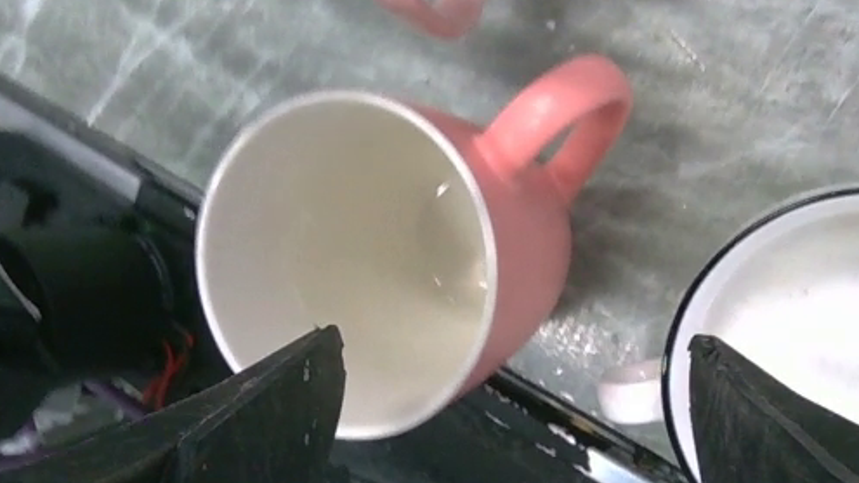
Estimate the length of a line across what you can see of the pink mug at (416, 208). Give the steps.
Actual size ~ 7.0 cm
Opposite edges: (402, 100), (444, 407)
Apparent size = sqrt((444 - 402)**2 + (407 - 100)**2) = 310 px
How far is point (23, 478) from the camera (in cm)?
7.9
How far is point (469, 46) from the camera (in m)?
0.271
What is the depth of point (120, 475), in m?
0.078
